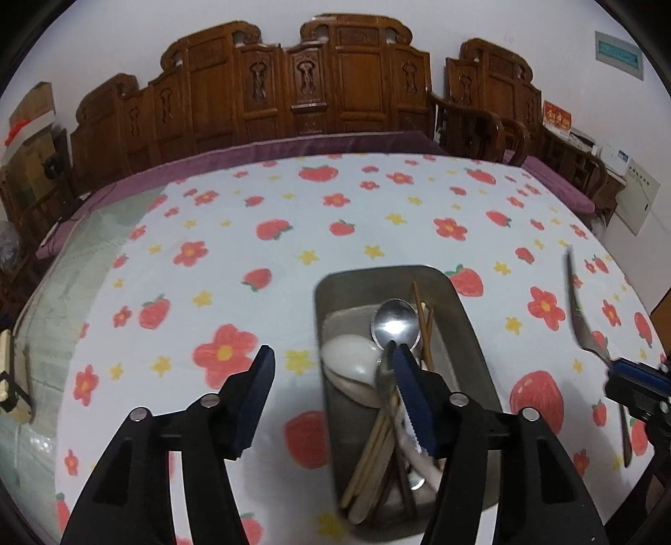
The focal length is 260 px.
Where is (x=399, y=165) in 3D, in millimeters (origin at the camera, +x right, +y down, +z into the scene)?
(141, -261, 507)

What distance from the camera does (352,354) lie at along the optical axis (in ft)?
0.640

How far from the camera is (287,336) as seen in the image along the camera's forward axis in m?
0.242

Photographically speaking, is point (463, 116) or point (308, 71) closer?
point (463, 116)

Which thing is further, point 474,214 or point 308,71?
point 308,71

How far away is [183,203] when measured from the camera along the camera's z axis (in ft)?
1.421

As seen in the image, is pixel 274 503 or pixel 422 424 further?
pixel 274 503

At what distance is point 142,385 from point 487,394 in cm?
31.8

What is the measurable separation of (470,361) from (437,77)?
1.401 metres

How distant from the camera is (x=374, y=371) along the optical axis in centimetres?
18.7

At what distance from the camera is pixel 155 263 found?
319 millimetres

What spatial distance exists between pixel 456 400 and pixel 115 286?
441mm

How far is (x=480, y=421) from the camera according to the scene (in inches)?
2.45

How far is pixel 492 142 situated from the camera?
0.607 meters

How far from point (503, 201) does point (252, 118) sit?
3.524 feet

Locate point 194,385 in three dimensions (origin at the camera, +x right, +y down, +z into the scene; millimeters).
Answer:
(-133, 95, 205)

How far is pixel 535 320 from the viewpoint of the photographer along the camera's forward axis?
0.788 ft

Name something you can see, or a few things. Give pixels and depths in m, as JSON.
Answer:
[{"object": "steel spoon", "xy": [385, 373], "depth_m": 0.181}, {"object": "metal tin", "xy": [451, 314], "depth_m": 0.214}, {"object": "white spoon", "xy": [350, 361], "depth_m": 0.191}, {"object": "shiny spoon", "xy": [395, 325], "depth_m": 0.214}]
